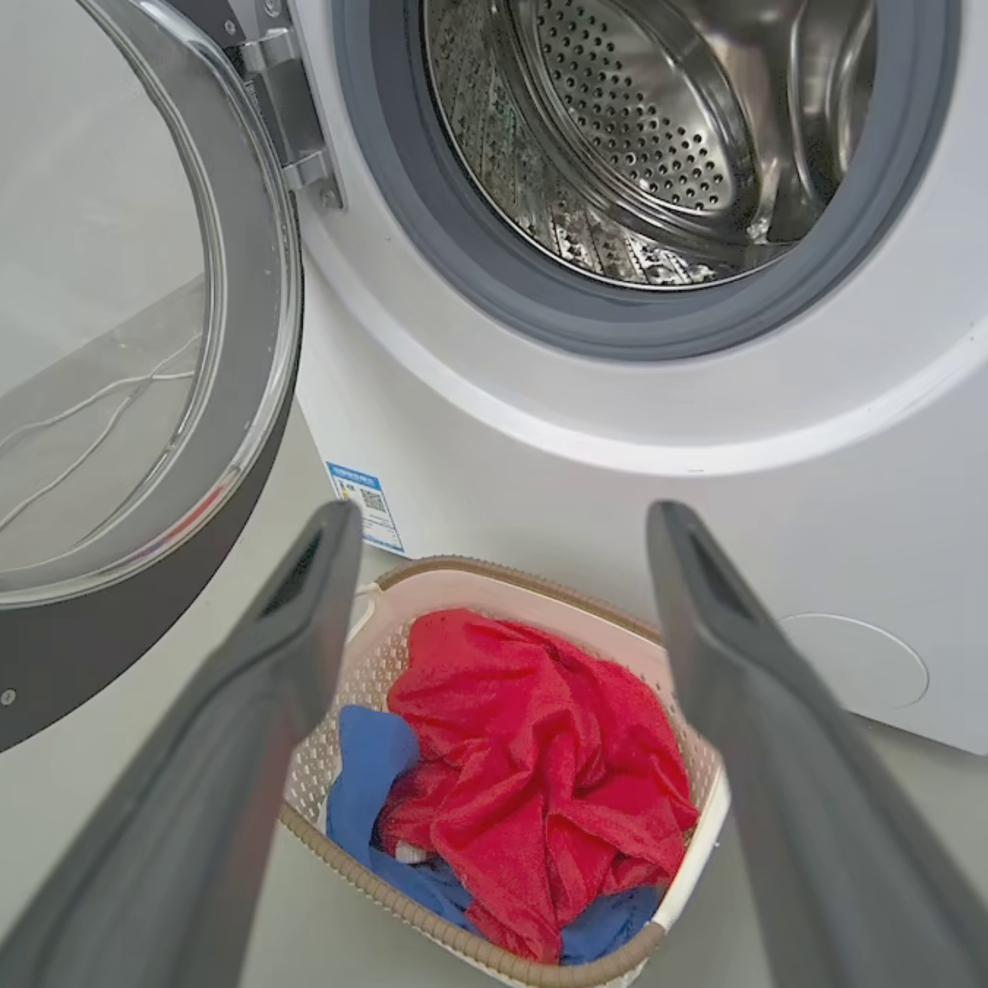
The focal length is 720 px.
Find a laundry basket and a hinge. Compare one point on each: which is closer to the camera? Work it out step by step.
Laundry basket: pixel (441, 581), depth ≈ 59.3 cm
Hinge: pixel (271, 51), depth ≈ 44.7 cm
Depths: 44.7 < 59.3
Closer: hinge
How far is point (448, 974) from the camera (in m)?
0.500
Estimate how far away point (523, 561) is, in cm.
65.7
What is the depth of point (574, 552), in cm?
60.9
